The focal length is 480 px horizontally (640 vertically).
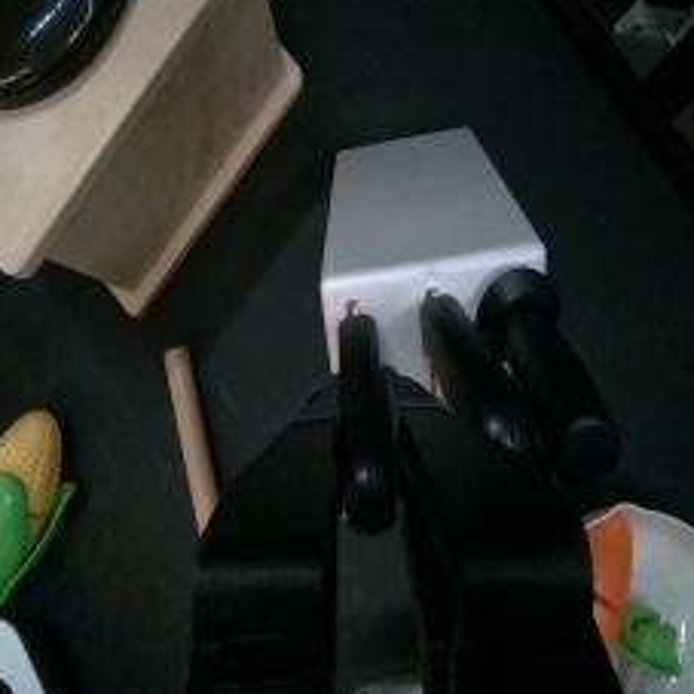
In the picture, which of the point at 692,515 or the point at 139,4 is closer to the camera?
the point at 139,4

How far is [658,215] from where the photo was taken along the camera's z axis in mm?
273

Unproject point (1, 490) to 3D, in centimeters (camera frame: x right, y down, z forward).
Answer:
(-18.0, 5.6, 24.5)

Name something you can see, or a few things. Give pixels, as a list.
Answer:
- white knife block (435, 215)

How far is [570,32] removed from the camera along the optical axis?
0.28 metres

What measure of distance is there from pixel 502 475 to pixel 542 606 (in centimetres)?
1.9

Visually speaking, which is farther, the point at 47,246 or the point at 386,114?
the point at 386,114

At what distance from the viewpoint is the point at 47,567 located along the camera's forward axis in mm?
281

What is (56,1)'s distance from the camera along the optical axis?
0.538 ft

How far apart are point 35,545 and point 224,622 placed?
251mm

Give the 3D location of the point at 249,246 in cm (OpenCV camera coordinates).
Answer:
(-5.8, -4.5, 28.3)

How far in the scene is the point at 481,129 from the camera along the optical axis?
0.918ft

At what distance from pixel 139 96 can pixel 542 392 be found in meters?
0.16

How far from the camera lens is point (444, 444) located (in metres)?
0.10

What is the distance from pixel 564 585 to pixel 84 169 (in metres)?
0.18

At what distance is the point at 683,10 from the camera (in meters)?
0.24

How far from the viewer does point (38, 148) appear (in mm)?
176
